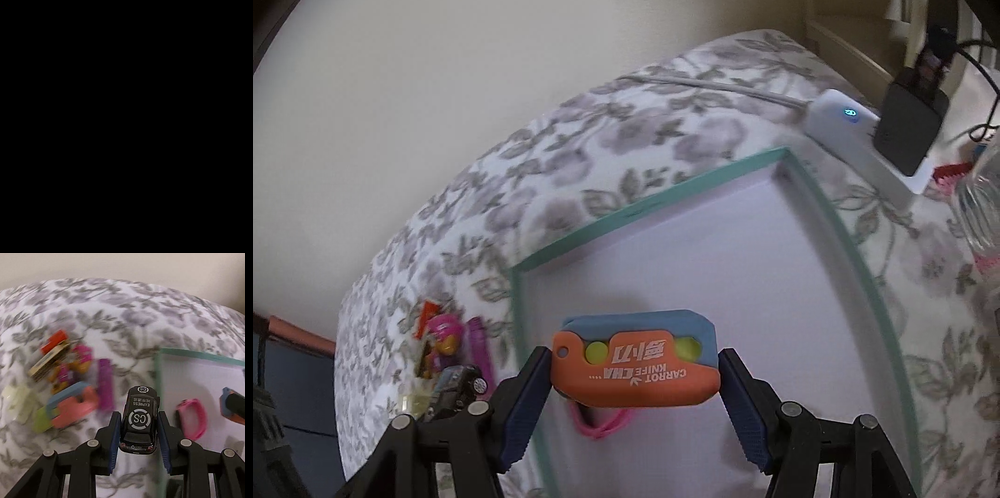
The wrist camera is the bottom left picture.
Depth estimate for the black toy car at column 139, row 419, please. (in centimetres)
Approx. 11.2 centimetres.

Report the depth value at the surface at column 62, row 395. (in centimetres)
Approx. 17.2 centimetres.

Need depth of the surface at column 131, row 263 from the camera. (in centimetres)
Approx. 30.9 centimetres.

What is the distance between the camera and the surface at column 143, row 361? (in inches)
Approx. 9.2 inches.

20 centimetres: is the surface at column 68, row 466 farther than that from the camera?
No.

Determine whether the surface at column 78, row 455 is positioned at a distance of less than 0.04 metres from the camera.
No.

